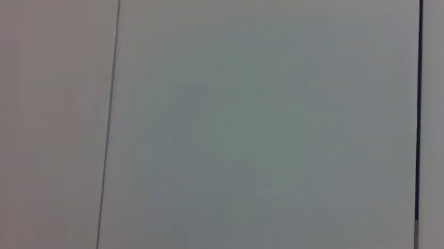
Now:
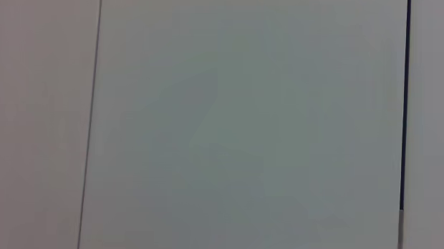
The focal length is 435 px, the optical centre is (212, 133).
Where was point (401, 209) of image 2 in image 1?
[416, 219]
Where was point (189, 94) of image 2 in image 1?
[204, 107]
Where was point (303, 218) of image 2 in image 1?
[319, 229]
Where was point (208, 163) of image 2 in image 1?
[223, 175]
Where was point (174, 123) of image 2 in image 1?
[190, 136]
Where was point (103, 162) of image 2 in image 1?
[120, 174]
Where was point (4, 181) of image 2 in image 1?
[24, 193]
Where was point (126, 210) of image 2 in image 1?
[143, 221]
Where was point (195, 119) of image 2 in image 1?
[211, 132]
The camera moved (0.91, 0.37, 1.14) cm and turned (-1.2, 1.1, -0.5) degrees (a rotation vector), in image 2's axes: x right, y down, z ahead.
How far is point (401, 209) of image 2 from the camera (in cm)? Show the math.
Same point in image 1: (416, 219)
Lens distortion: small
Without the rotation = (416, 219) rotated by (1.2, -1.1, 0.5) degrees = (404, 211)
Parallax in x = 404 - 401 = 3 px, too small to triangulate
Estimated depth: about 46.1 cm
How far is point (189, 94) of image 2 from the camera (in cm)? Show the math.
Same point in image 1: (204, 107)
Lens distortion: small
Without the rotation = (204, 107) rotated by (1.2, -1.1, 0.5) degrees = (196, 98)
Parallax in x = 196 - 189 = 7 px, too small to triangulate
Estimated depth: about 56.2 cm
